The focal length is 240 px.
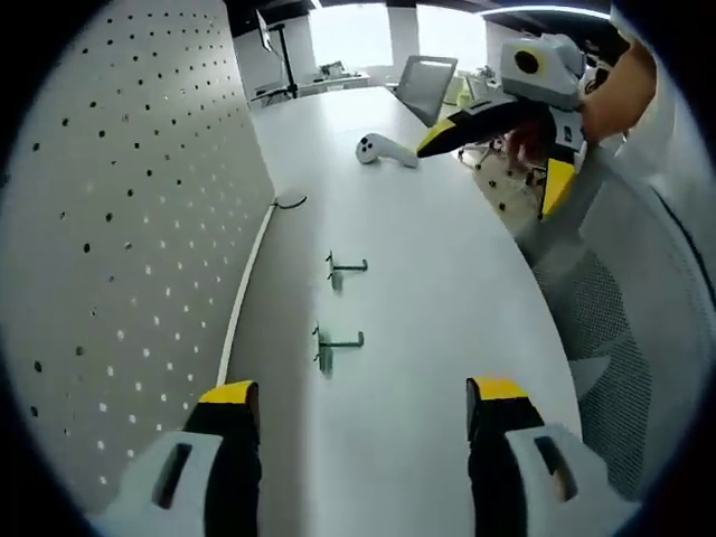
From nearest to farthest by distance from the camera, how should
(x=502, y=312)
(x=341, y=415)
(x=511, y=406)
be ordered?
(x=511, y=406)
(x=341, y=415)
(x=502, y=312)

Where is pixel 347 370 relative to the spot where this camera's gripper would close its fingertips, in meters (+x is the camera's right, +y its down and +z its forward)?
(-0.010, 0.035, 0.072)

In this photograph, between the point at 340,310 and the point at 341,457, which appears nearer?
the point at 341,457

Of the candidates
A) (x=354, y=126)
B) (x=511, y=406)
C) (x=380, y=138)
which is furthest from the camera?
(x=354, y=126)

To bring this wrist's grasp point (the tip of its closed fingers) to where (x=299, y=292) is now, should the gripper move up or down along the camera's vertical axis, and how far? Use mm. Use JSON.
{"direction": "up", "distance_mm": 29}

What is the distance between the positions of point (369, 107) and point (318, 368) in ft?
3.225

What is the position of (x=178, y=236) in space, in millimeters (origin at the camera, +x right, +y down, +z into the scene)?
(-153, -31, 153)

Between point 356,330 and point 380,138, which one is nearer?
point 356,330

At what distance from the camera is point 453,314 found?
0.219 meters

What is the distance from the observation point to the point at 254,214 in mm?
302

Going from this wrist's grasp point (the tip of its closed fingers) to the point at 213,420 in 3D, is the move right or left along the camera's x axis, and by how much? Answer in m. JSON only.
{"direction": "left", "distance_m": 0.051}

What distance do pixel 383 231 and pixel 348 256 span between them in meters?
0.061

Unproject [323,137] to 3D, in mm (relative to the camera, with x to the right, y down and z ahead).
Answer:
(-105, -384, 583)

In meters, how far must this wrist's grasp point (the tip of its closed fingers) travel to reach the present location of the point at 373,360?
0.081

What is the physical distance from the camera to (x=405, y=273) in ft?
0.843

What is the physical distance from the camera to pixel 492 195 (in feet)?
5.074

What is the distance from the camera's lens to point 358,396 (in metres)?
0.180

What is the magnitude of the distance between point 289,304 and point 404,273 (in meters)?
0.130

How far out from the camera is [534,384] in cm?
16.0

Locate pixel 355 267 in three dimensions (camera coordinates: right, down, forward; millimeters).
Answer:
(-7, -6, 262)

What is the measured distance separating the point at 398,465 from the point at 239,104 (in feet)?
1.435

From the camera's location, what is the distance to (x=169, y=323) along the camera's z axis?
0.135 metres

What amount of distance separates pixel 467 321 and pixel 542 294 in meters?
0.110

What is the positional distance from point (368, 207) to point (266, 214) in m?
0.159

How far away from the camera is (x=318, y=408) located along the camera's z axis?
175mm

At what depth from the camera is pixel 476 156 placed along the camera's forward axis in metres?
1.997

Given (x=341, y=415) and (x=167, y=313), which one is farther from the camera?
(x=341, y=415)
